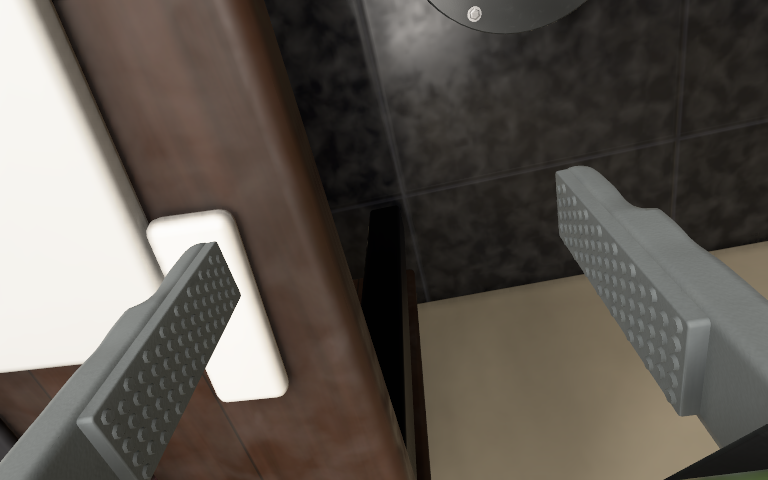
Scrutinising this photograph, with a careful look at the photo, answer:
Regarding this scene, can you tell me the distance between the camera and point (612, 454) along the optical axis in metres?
0.744

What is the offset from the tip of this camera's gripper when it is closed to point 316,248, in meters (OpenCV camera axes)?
(-0.041, 0.006, 0.135)

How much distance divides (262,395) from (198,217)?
0.431 feet

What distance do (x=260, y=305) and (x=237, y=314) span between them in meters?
0.014

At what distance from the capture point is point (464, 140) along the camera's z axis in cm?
100.9

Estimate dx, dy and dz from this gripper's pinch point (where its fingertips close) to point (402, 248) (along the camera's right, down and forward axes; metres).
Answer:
(0.037, 0.018, 0.806)

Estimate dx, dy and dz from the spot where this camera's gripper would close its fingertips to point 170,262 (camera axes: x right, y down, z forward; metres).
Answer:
(-0.121, 0.013, 0.118)

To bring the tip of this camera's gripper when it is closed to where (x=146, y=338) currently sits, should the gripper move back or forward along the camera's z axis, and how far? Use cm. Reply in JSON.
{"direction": "back", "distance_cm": 3.9}

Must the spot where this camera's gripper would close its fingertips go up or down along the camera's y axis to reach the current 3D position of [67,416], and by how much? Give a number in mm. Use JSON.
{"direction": "down", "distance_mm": 33}

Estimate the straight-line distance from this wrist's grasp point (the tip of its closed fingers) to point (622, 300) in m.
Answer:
0.070

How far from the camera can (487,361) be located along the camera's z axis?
0.979 metres

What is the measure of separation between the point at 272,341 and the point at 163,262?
0.271ft

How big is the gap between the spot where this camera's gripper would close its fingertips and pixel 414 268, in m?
1.025

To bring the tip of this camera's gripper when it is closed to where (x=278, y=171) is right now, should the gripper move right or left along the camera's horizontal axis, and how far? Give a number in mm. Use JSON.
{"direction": "left", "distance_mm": 59}

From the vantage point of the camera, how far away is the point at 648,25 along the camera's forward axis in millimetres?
897

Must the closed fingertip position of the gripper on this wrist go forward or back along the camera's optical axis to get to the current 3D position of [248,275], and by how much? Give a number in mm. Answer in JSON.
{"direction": "forward", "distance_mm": 128}

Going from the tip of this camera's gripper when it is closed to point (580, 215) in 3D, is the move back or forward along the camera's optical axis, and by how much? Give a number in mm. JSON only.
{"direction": "back", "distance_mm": 29}

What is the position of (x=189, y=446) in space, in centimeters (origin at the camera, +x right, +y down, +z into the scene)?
(-15.2, 16.2, 36.6)

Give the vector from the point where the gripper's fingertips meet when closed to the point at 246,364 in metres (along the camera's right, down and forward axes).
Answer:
(-0.089, 0.080, 0.154)

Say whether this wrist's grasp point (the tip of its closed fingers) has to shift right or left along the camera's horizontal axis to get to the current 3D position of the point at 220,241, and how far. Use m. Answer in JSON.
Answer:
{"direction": "left", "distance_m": 0.091}
